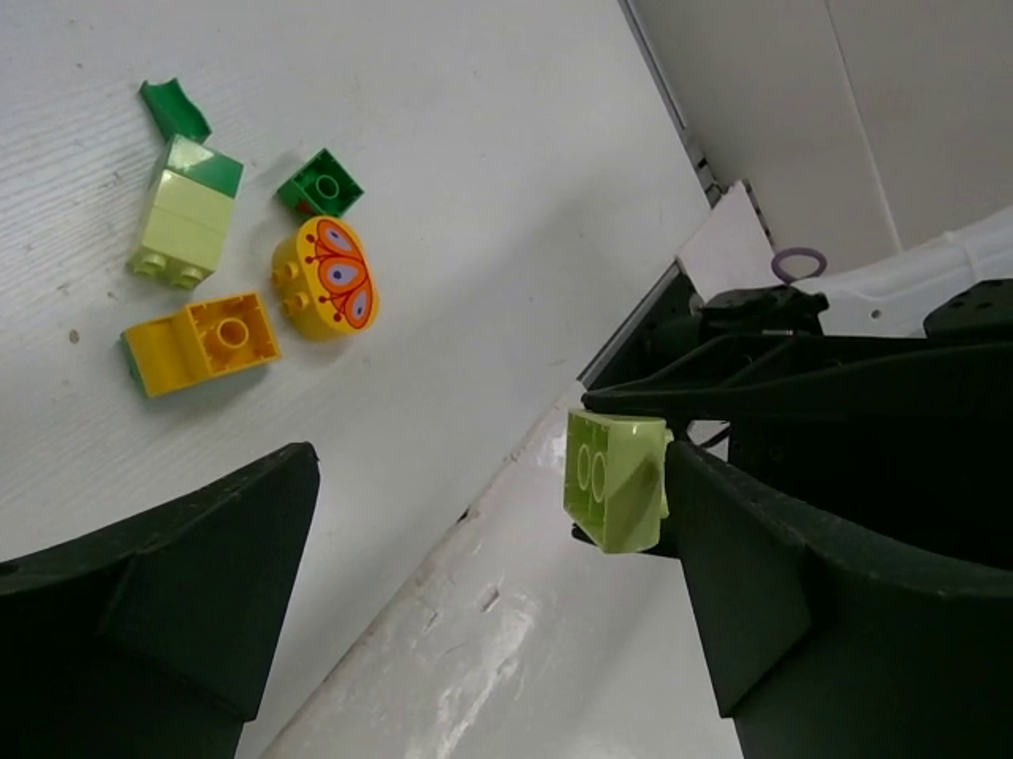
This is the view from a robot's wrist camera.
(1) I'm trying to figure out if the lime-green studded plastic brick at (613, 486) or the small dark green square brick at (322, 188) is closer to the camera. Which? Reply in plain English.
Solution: Of the lime-green studded plastic brick at (613, 486) and the small dark green square brick at (322, 188), the camera is closer to the lime-green studded plastic brick.
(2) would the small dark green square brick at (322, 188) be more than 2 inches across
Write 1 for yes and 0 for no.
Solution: 0
